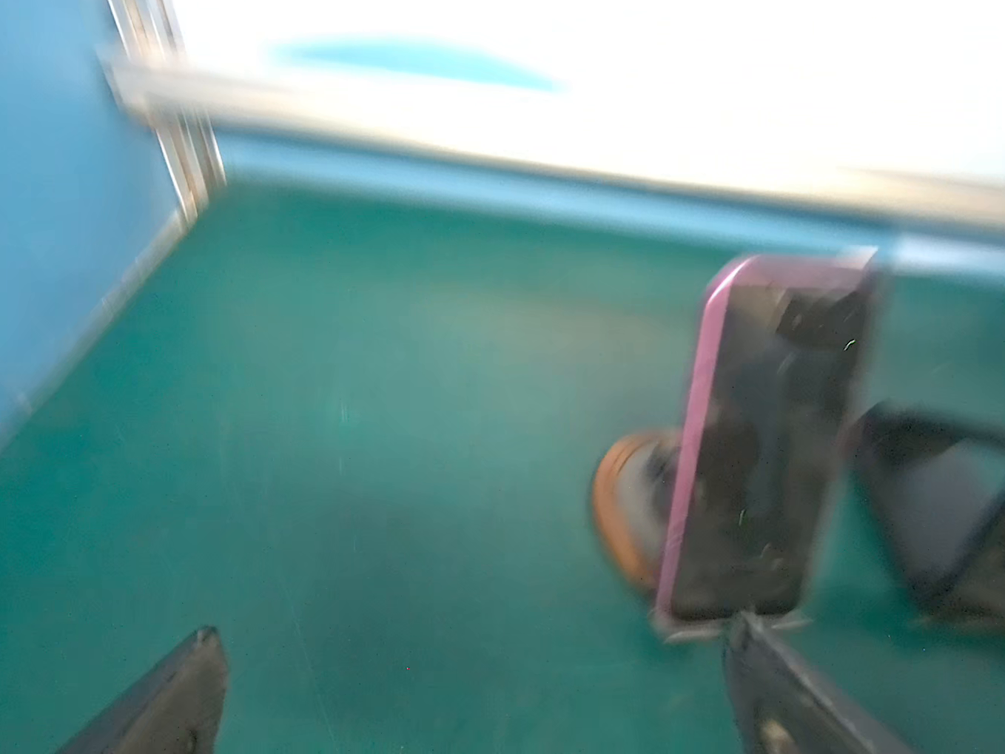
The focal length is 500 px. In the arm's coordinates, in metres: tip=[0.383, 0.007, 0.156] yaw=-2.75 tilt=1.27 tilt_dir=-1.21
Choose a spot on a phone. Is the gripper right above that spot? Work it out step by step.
Phone: pixel (764, 441)
Where the gripper would land: (441, 749)
Error right in the image ≈ 0.109 m
Error up in the image ≈ 0.070 m
Image right, in the arm's axes = (cos(yaw), sin(yaw)) = (cos(-2.75), sin(-2.75)) = (-0.924, -0.382)
Image up, in the arm's axes = (-sin(yaw), cos(yaw)) = (0.382, -0.924)
Move = error right · image right + error up · image up = 0.109 · (-0.924, -0.382) + 0.070 · (0.382, -0.924) = (-0.074, -0.106) m
New position = tip + move = (0.383, 0.007) + (-0.074, -0.106) = (0.309, -0.099) m
Length of the move = √((-0.074)² + (-0.106)²) = 0.129 m
Lined up (within 0.02 m)? 0.129 ≥ 0.02, so no
